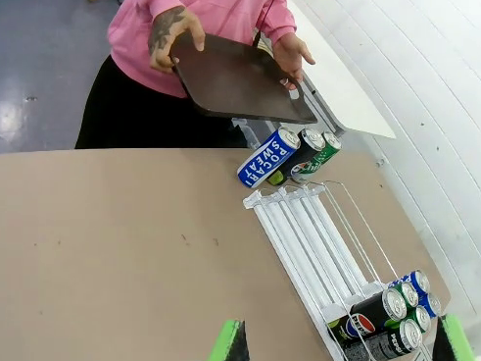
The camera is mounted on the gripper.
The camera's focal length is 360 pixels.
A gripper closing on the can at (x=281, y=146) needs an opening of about 1.9 in.
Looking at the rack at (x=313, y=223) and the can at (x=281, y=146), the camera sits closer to the can.
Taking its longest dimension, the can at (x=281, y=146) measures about 5.3 in.
